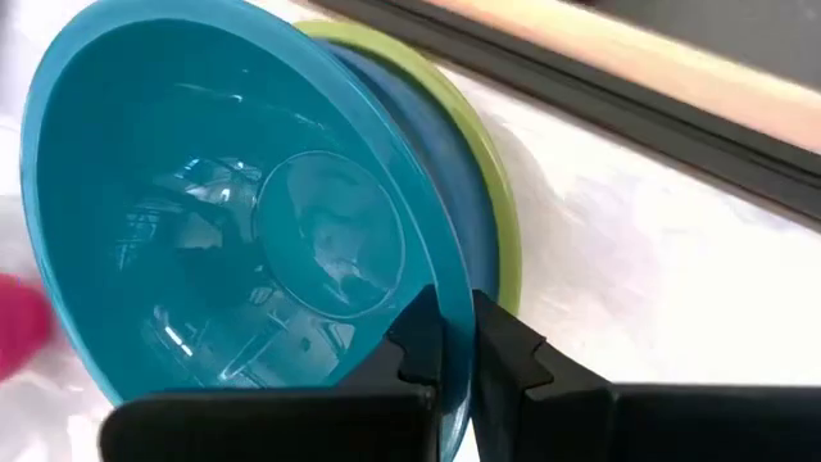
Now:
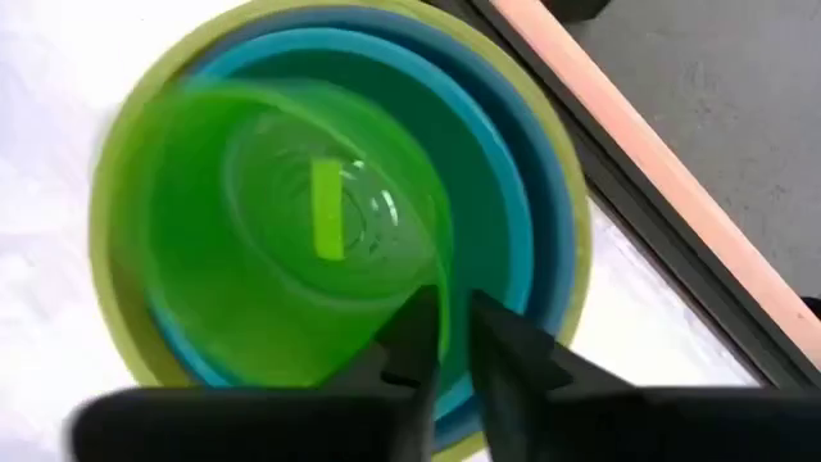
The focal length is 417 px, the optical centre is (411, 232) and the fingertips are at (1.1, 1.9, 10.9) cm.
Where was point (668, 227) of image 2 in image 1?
[696, 129]
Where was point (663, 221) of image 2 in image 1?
[688, 126]
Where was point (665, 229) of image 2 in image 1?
[694, 133]
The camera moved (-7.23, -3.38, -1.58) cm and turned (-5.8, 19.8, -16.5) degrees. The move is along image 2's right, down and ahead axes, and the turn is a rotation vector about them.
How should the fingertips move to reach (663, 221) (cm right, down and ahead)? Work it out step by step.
In image 1: (688, 126)
Lens distortion: small
With the camera's turn undone = (688, 126) rotated by (5.8, -19.8, 16.5) degrees = (539, 154)
Disparity in x = 539 − 663 = -124 px
Pixels from centre = 539 − 411 = 128 px
Depth = (focal length × move right − pixels from centre × move ahead) / disparity = (417 × (-7.23) − 128 × (-1.58)) / (-124) = (-3014.91 − (-202.24)) / (-124) = -2812.67 / (-124) = 22.7 cm
Right of the camera ≈ 13.9 cm
Down from the camera ≈ -0.6 cm
From the fingertips = (right, down, depth) − fingertips = (13.9, -0.6, 22.7) − (1.1, 1.9, 10.9) = (12.8, -2.5, 11.8) cm
Would closing now pinch that exact spot? no
